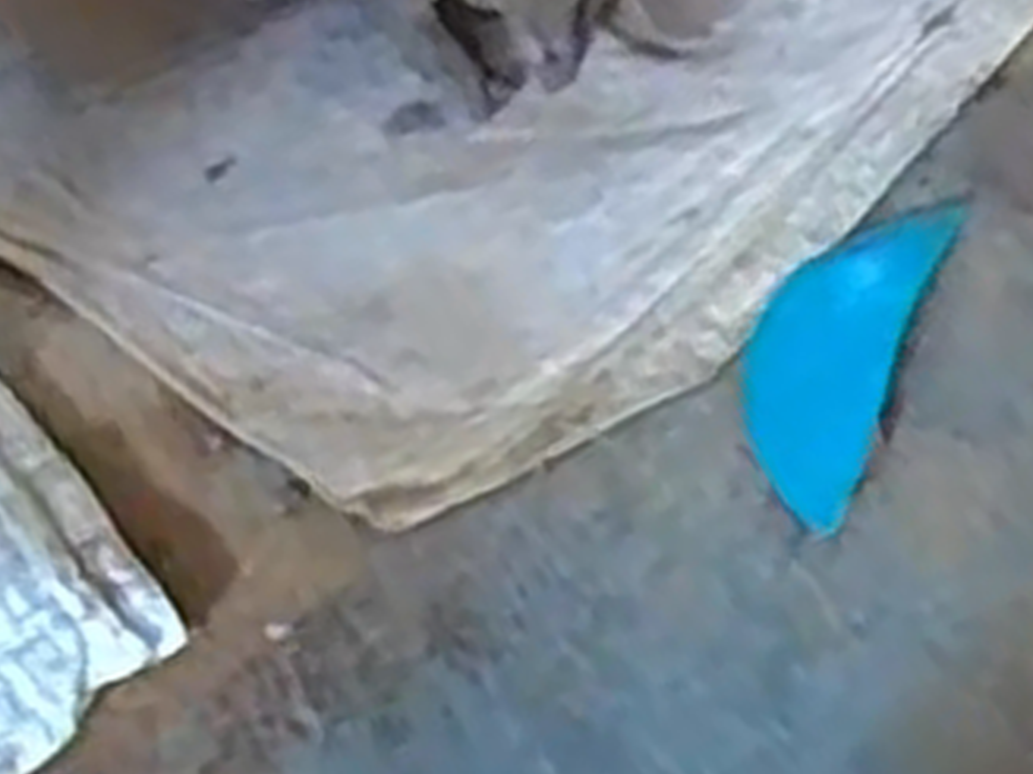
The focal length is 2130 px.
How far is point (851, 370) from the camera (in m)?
0.61
